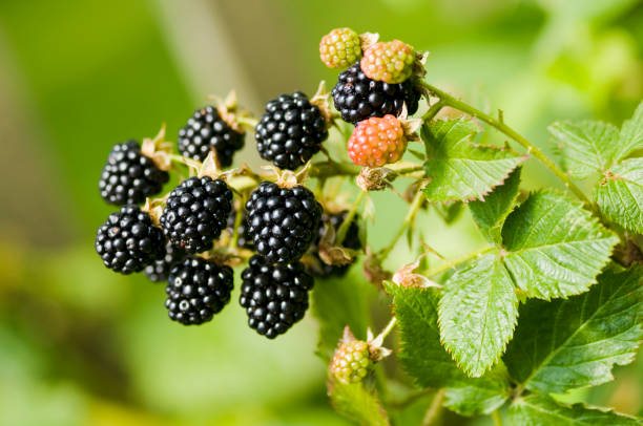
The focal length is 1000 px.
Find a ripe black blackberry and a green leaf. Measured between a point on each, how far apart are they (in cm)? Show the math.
Ripe black blackberry: pixel (371, 97), depth ≈ 26.0 cm
Green leaf: pixel (578, 335), depth ≈ 27.8 cm
Difference in the image plane ≈ 8.7 cm
Depth difference = 27.8 - 26.0 = 1.8 cm
Total distance = √(difference in the image plane² + depth difference²) = √(8.7² + 1.8²) = 8.9 cm
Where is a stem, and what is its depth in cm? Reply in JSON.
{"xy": [514, 136], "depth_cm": 26.6}
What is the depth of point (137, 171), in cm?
29.7
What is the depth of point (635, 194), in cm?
26.0
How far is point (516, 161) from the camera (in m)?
0.257
